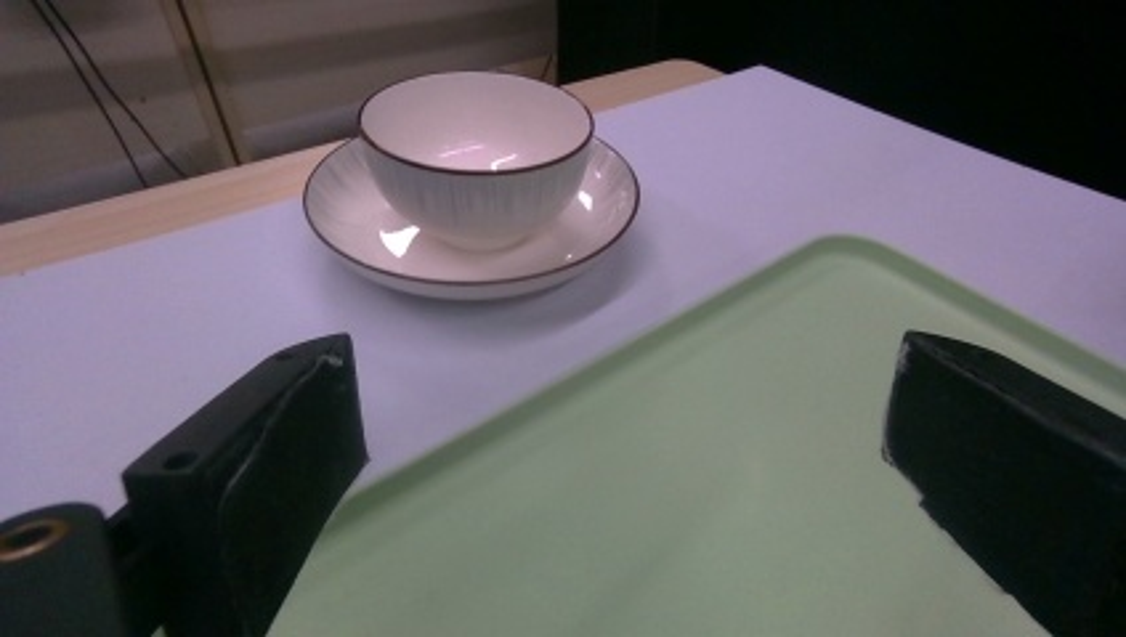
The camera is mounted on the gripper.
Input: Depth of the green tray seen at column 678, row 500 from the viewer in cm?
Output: About 21.3cm.
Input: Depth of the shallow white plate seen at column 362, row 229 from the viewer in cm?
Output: About 31.9cm.
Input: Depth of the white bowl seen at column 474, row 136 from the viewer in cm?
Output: About 32.8cm.
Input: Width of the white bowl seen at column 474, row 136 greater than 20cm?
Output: No.
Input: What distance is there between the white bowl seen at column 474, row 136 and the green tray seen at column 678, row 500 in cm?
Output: About 22.6cm.
